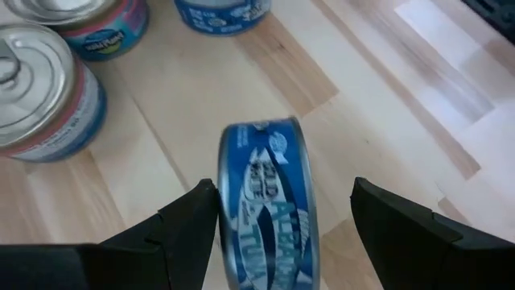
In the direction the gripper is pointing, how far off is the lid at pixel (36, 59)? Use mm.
~72 mm.

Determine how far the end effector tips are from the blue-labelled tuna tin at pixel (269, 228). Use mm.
~21 mm.

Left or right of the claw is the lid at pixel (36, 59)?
Left.

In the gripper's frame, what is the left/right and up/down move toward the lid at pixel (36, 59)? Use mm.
Left 149 mm, up 52 mm.

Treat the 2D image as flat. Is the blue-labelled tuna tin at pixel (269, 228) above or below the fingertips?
Below.

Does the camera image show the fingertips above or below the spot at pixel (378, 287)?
Above.

